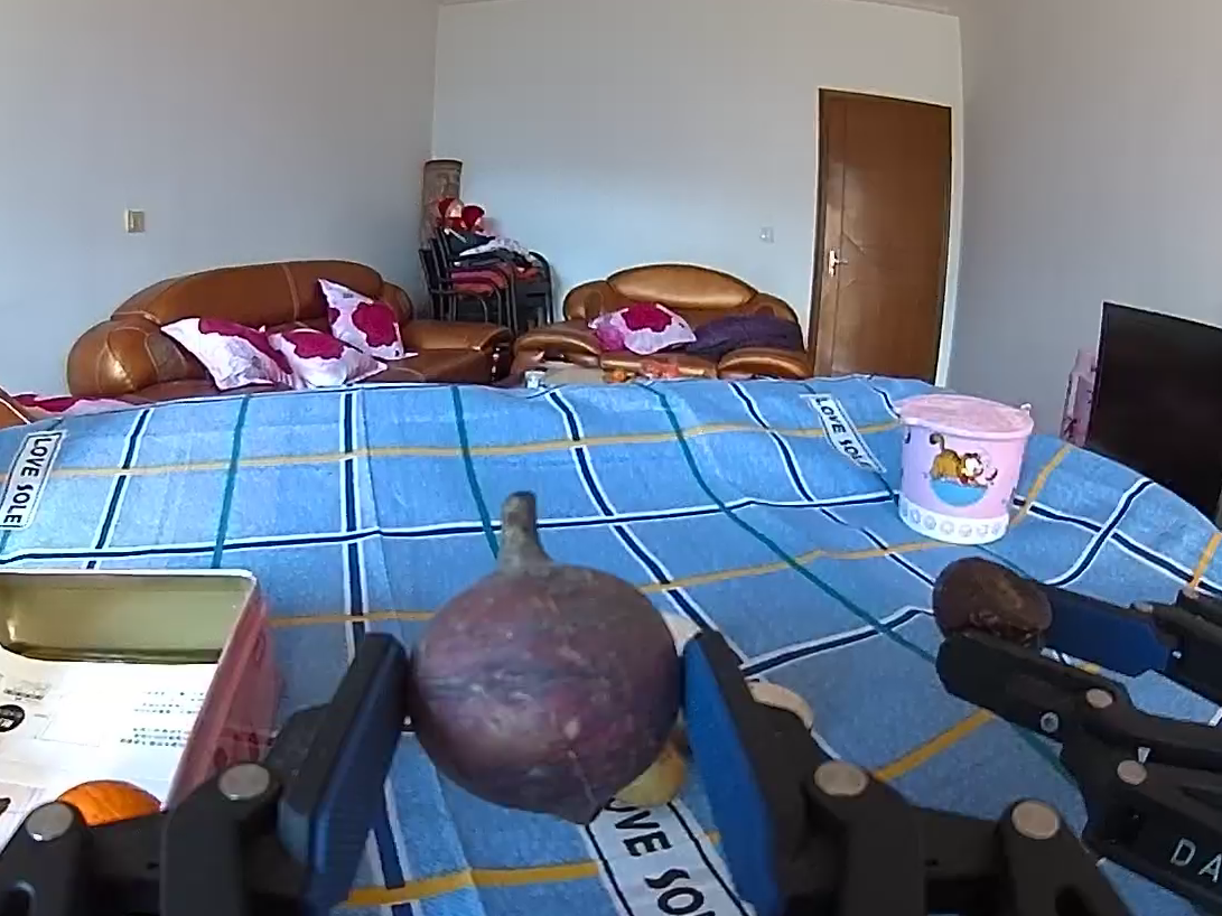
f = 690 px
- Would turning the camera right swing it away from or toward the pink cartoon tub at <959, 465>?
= toward
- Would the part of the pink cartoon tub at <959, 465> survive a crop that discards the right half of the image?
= no
